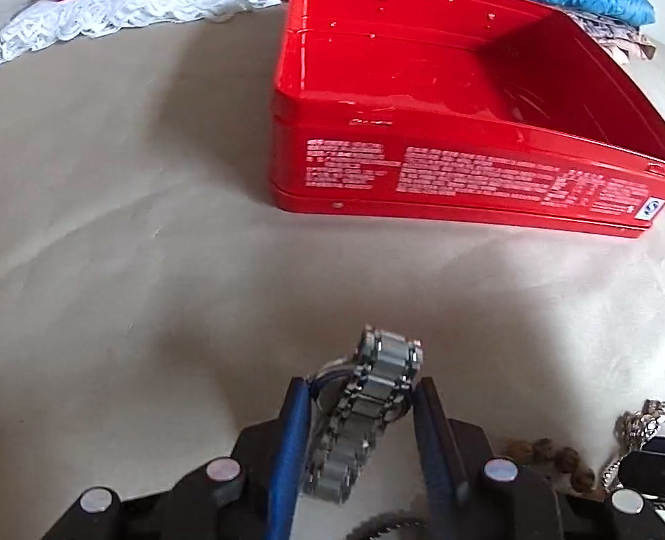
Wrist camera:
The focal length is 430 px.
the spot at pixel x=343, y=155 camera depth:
18.5 cm
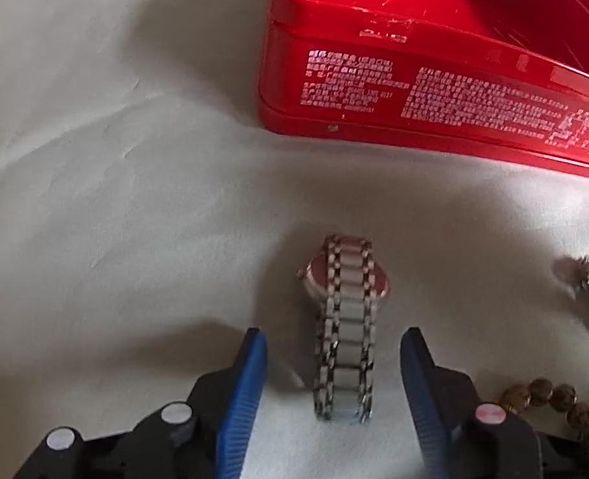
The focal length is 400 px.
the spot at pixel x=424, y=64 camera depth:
13.8 cm
